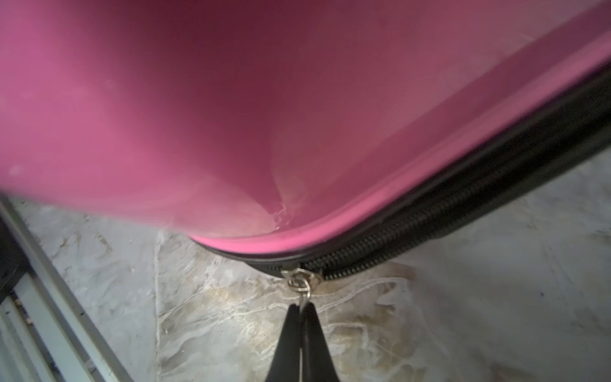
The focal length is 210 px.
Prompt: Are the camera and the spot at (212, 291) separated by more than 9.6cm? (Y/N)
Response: Y

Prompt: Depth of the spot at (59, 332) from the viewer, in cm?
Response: 23.2cm or so.

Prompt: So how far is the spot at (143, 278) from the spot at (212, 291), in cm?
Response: Looks like 8.5cm.

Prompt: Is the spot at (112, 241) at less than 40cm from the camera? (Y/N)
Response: Y

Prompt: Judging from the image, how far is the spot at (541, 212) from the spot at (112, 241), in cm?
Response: It comes to 42.3cm.

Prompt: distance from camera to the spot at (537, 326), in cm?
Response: Looks like 15.5cm.

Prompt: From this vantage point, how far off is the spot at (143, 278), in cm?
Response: Around 22.9cm.

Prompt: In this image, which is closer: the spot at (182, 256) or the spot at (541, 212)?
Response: The spot at (541, 212).

